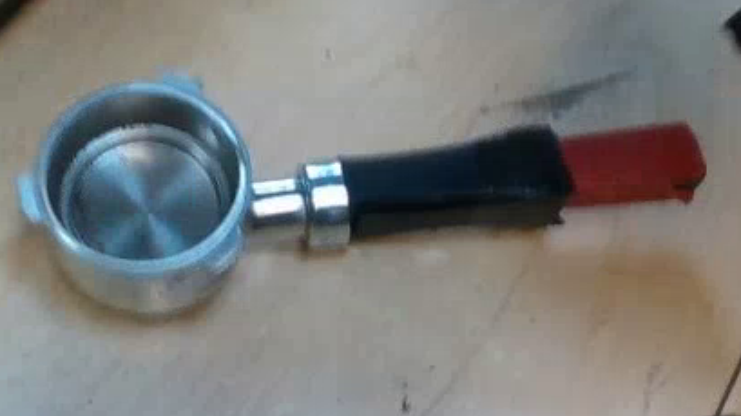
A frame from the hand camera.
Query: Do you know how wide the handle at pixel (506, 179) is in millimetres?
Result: 25 mm
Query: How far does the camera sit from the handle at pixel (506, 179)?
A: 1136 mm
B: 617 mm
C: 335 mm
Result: C: 335 mm
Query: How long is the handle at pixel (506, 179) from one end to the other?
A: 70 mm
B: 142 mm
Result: A: 70 mm
